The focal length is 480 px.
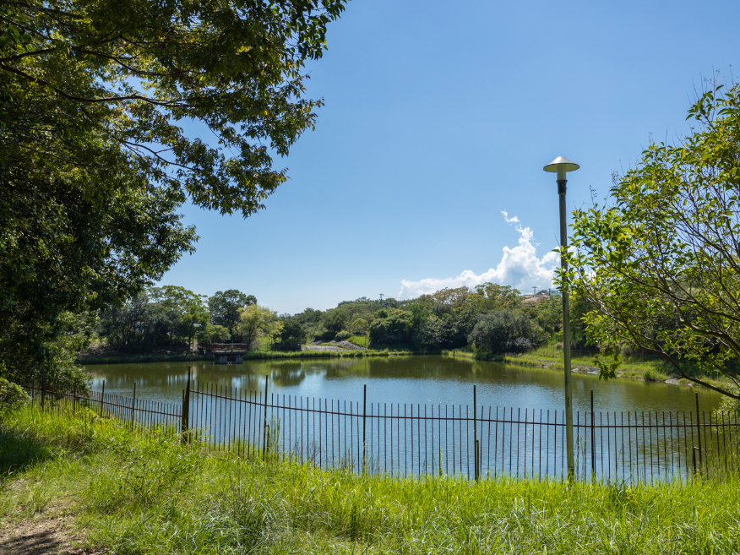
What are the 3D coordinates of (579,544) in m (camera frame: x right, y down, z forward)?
(1.61, 2.04, 3.65)

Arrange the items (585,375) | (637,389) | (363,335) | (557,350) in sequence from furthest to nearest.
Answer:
(363,335), (557,350), (585,375), (637,389)

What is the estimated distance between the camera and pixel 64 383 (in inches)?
470

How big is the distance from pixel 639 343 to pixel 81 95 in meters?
6.25

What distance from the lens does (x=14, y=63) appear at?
5.52 meters

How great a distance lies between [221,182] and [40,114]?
1938 mm

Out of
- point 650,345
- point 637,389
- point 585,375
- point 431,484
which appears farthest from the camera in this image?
point 585,375

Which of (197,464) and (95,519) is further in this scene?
(197,464)

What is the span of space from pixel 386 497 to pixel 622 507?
236 cm

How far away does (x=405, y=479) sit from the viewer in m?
6.26

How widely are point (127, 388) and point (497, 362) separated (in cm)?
3024

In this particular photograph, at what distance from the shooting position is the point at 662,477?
957 centimetres

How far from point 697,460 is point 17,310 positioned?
43.6 ft

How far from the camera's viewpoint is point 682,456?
40.3ft

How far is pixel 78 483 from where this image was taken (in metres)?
5.85

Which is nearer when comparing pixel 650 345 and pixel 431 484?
pixel 650 345

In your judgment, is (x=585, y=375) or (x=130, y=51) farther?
(x=585, y=375)

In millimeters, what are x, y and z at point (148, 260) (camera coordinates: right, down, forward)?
(-4164, -324, 9215)

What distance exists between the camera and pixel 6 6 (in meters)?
4.41

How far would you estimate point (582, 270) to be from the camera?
3998 millimetres

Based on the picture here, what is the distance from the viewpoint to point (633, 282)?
3.77m

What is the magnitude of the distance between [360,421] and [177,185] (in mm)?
16173

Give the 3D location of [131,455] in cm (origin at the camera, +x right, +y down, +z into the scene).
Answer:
(-280, 210, 582)
